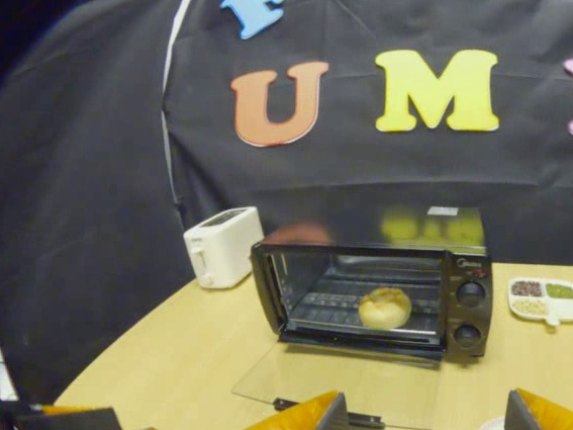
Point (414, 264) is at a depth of 61.0 cm.
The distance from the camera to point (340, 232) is 50.6 cm.
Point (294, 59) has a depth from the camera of 96.5 cm.
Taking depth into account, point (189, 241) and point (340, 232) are 43.1 cm apart.
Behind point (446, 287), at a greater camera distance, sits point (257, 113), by 65.1 cm.
